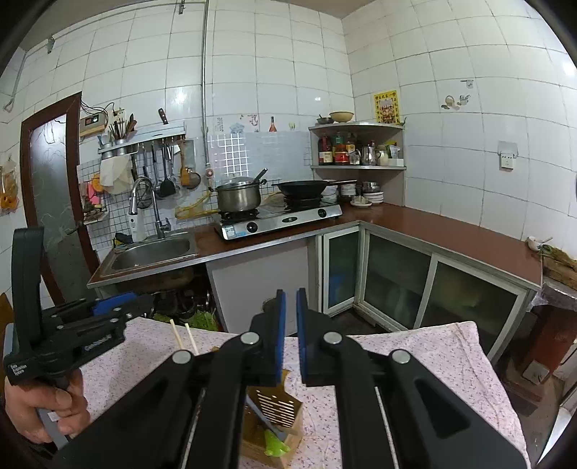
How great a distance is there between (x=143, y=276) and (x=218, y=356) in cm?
96.8

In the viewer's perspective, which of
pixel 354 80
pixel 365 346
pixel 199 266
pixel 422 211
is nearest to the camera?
pixel 365 346

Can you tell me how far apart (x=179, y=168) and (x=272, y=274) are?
87.2 cm

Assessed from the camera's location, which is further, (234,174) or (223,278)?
(234,174)

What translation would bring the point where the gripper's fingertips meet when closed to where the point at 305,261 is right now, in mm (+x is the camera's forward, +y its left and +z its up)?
(1163, -98, -105)

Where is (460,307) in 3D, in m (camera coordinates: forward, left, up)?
(0.806, -0.840, -0.345)

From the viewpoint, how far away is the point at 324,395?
0.32 m

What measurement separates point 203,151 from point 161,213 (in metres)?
0.48

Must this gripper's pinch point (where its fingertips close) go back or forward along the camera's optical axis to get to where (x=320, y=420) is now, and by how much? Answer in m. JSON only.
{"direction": "forward", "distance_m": 0.142}

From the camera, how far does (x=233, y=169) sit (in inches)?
56.86

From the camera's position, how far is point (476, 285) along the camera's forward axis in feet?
2.35

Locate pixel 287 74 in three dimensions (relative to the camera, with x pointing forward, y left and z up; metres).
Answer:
(1.418, 0.012, 1.287)

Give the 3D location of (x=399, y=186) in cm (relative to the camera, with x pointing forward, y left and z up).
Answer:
(160.0, -88.7, 40.8)

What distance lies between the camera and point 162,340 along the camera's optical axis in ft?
1.47

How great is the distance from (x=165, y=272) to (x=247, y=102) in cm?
124.5

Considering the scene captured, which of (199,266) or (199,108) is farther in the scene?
(199,108)

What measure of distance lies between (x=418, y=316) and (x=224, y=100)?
1.82m

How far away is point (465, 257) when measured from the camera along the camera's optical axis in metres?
0.73

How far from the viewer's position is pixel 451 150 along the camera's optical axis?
1111mm

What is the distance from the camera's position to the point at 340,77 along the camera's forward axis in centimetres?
162.3

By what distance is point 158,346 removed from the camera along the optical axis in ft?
1.40

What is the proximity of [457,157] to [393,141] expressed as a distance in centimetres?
54.9

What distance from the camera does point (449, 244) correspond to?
2.802ft

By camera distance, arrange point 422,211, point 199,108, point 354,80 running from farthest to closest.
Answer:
point 354,80 > point 422,211 > point 199,108

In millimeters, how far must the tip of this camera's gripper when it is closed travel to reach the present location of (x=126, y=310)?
159

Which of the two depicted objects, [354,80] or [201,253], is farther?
[354,80]

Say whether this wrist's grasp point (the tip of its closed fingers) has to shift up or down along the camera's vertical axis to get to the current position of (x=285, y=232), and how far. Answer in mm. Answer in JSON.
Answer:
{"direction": "up", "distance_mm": 62}
